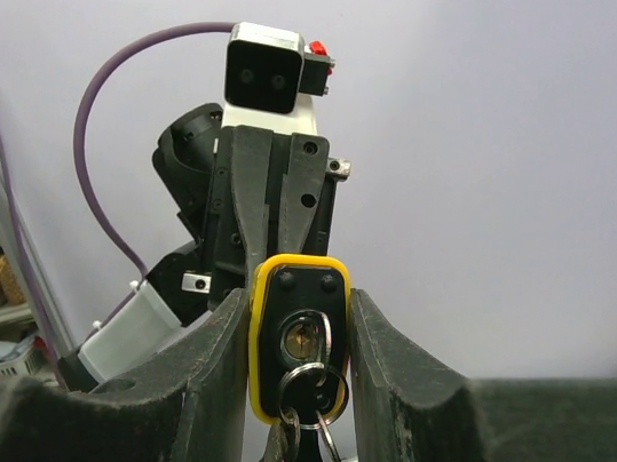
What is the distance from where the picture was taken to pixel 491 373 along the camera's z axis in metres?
0.85

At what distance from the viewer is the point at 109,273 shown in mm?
697

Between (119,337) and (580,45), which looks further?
(580,45)

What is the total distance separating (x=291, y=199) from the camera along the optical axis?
0.21 metres

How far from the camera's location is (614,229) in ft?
2.63

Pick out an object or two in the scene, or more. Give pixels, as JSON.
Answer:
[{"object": "key ring", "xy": [301, 395]}]

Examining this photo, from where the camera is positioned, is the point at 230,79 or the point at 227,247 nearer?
the point at 227,247

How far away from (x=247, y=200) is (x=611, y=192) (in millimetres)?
809

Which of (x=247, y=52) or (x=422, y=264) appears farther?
(x=422, y=264)

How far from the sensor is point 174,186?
1.080ft

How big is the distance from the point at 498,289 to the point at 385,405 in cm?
81.3

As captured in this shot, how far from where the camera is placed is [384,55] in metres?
0.66

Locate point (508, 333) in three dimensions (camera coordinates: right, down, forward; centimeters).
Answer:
(38.0, 19.4, 83.3)

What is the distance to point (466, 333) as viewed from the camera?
820 millimetres

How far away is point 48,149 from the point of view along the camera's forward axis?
2.066 feet

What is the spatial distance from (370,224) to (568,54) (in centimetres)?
41.4

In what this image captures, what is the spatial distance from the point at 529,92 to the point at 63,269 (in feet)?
2.55

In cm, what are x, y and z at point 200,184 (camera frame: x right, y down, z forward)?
(-7.3, -3.2, 31.1)
